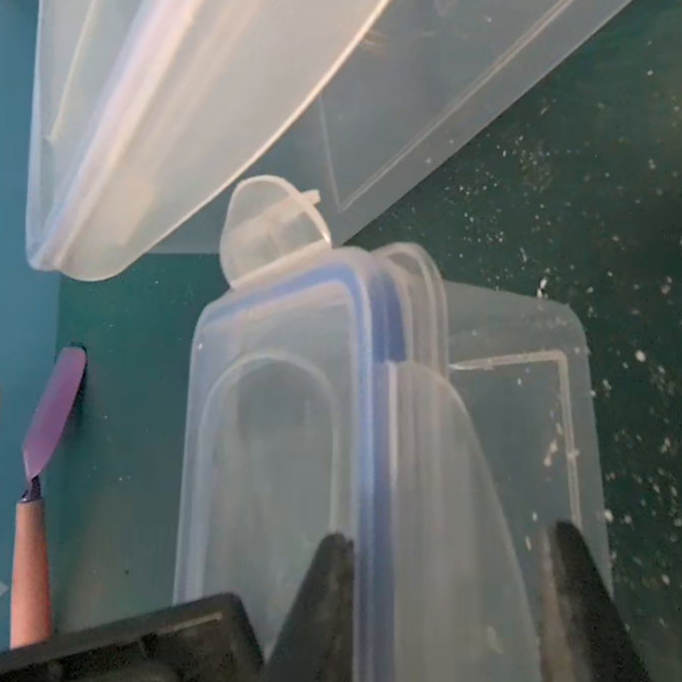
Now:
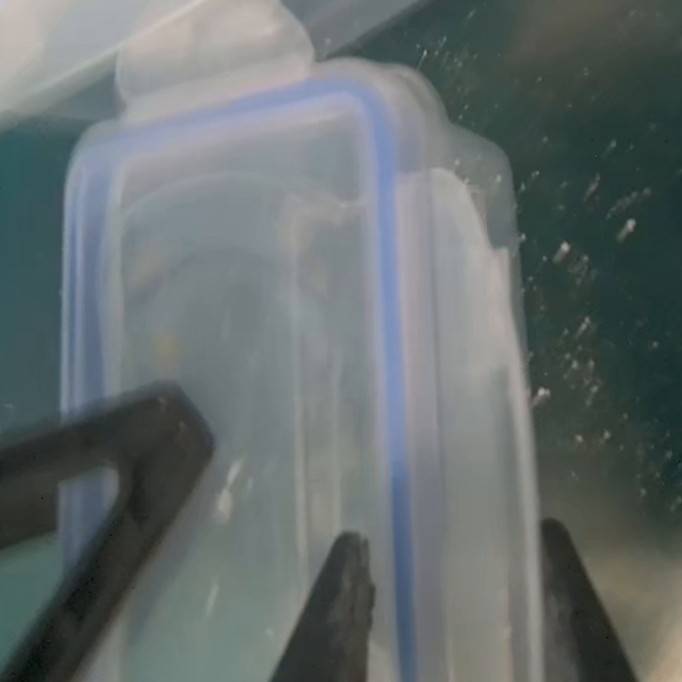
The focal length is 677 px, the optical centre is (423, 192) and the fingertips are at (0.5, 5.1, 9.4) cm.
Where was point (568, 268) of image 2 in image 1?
[646, 378]
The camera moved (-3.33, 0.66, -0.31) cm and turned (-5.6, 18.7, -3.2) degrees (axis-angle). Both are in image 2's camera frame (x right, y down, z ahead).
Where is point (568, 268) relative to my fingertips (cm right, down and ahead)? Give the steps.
In image 1: (646, 378)
Lens distortion: small
Corrected for the turn = (646, 378) rotated by (5.6, -18.7, 3.2) degrees = (407, 306)
Disparity in x = 407 - 568 = -161 px
Pixels from centre = 407 - 423 = -16 px
Depth = (focal length * move right - pixels from centre * move ahead) / disparity = (677 * (-3.33) - (-16) * (-0.31)) / (-161) = (-2254.41 - 4.96) / (-161) = -2259.37 / (-161) = 14.0 cm
Right of the camera = (x - centre x) * depth / focal length = (568 - 423) * 14.0 / 677 = 3.0 cm
Down from the camera = (y - centre y) * depth / focal length = (268 - 192) * 14.0 / 677 = 1.6 cm
Offset = (right, down, depth) - fingertips = (3.0, 1.6, 14.0) - (0.5, 5.1, 9.4) = (2.5, -3.5, 4.6) cm
Would closing now pinch that exact spot? no
